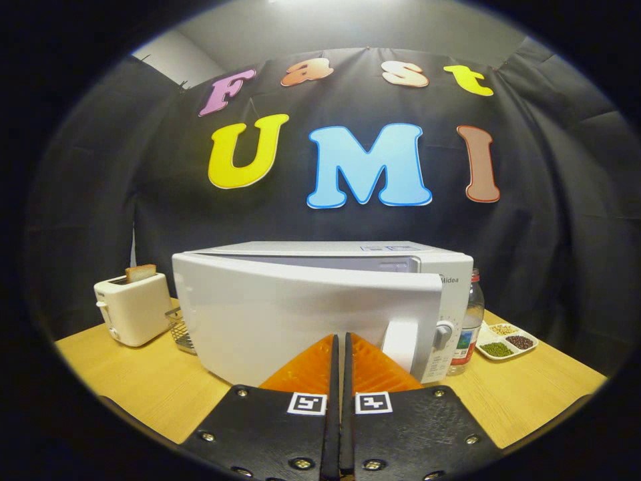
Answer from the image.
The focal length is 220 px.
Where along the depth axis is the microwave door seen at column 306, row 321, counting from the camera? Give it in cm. Somewhere near 15.6 centimetres.
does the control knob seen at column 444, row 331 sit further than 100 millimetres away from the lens Yes
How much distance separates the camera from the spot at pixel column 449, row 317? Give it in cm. Roughly 21.2 centimetres.
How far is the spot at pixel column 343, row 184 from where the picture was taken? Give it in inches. 22.7 inches.
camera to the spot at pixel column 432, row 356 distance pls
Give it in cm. It's roughly 21.9 centimetres from the lens.
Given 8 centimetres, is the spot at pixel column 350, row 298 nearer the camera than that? No
